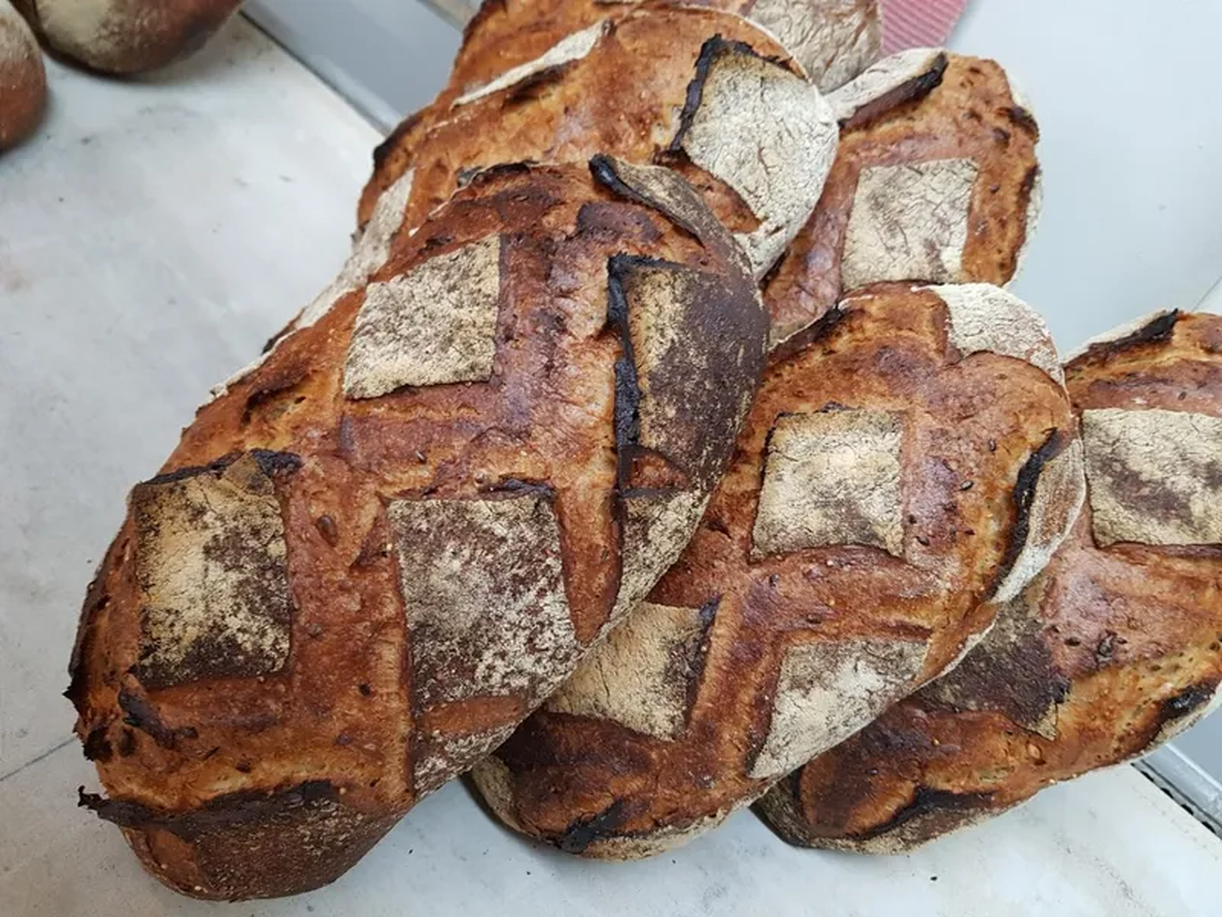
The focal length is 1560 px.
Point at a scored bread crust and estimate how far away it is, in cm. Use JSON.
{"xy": [411, 520], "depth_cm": 53.6}
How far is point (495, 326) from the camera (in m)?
0.551
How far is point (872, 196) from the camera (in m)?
0.717
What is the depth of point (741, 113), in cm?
65.5
